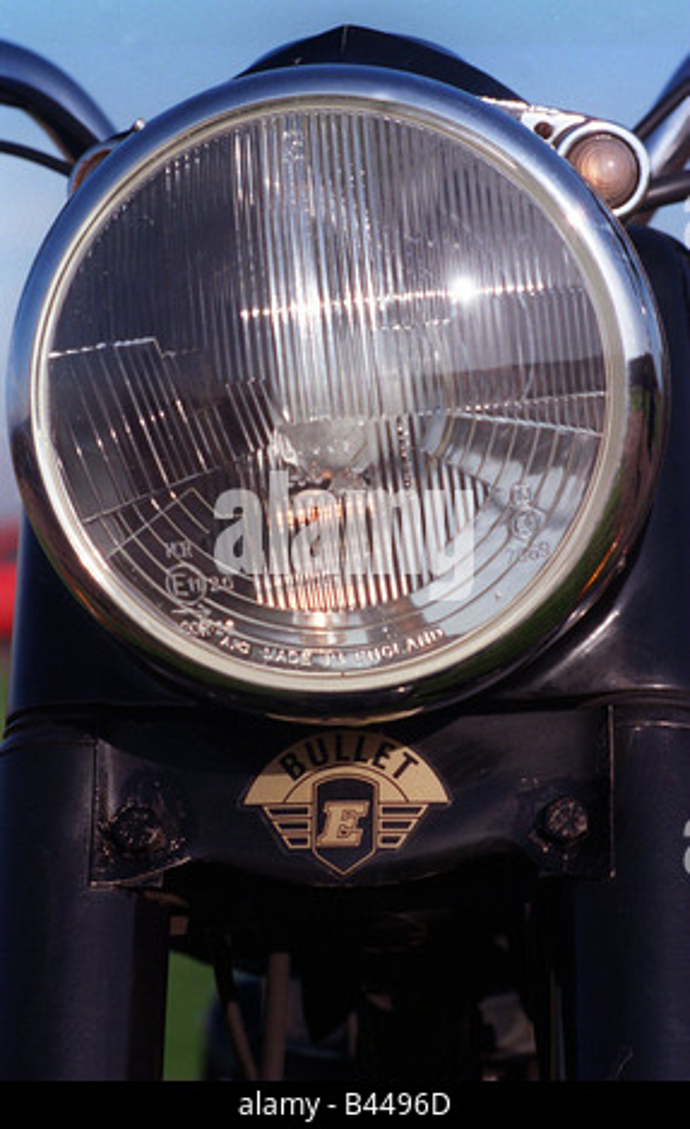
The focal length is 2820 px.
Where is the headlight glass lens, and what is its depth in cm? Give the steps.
Location: (328, 399)
Endpoints: (246, 683), (409, 106)
Size in the image = √((409 - 246)² + (683 - 106)²) = 600 px
Physical size ≈ 17.4 cm
Depth = focal length · physical size / size in the image = 2820 · 17.4 / 600 = 81.8 cm
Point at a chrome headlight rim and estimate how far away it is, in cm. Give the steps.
Location: (592, 520)
Endpoints: (25, 303), (650, 486)
Size in the image = √((650 - 25)² + (486 - 303)²) = 651 px
Physical size ≈ 18.6 cm
Depth = focal length · physical size / size in the image = 2820 · 18.6 / 651 = 80.6 cm
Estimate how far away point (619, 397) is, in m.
0.80
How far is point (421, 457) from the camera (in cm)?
81.5
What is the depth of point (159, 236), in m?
0.83
